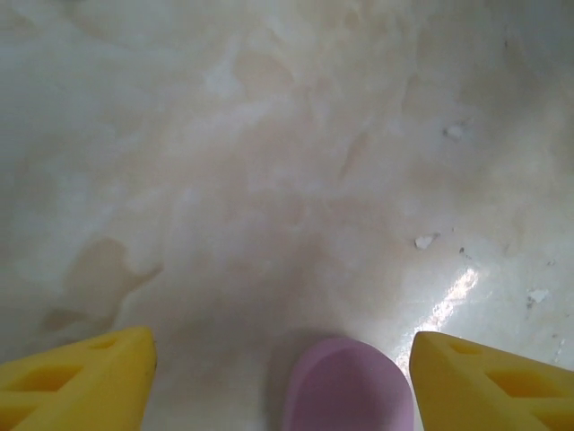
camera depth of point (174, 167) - 13.7 cm.
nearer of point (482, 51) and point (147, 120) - Point (147, 120).
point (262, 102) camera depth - 14.5 cm.
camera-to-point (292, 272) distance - 13.7 cm.
